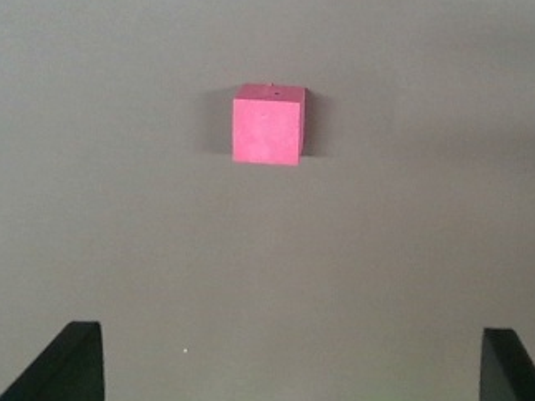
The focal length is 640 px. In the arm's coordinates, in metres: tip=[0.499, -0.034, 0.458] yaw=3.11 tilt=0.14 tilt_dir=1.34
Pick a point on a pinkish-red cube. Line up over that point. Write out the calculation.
Pinkish-red cube: pixel (269, 125)
Where the gripper would land: (336, 75)
Error right in the picture ≈ -0.059 m
Error up in the picture ≈ -0.035 m
Picture right, in the arm's axes = (cos(yaw), sin(yaw)) = (cos(3.11), sin(3.11)) = (-1.000, 0.032)
Picture up, in the arm's axes = (-sin(yaw), cos(yaw)) = (-0.032, -1.000)
Move = error right × picture right + error up × picture up = -0.059 × (-1.000, 0.032) + (-0.035) × (-0.032, -1.000) = (0.060, 0.033) m
Target = tip + move = (0.499, -0.034) + (0.060, 0.033) = (0.559, -0.001) m
Length of the move = √(0.060² + 0.033²) = 0.068 m
Lined up before moving (within 0.02 m)? 0.068 ≥ 0.02, so no
